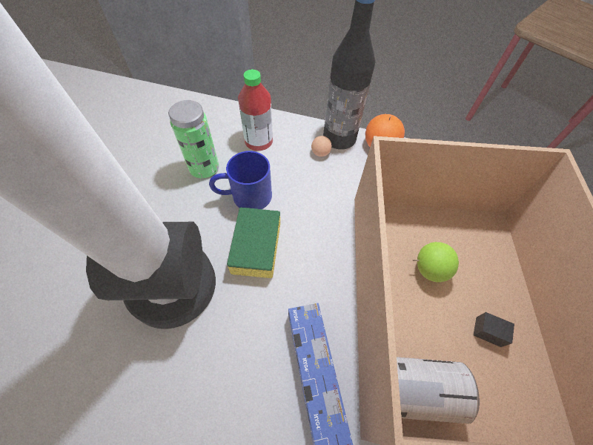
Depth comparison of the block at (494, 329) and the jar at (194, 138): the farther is the jar.
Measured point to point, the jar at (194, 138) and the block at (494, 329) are 57.3 centimeters apart.
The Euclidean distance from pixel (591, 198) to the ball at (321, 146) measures 43.8 centimeters.
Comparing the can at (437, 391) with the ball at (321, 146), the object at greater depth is the ball.
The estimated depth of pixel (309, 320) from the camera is 49.2 centimeters.
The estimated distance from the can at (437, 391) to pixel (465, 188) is 34.9 centimeters.
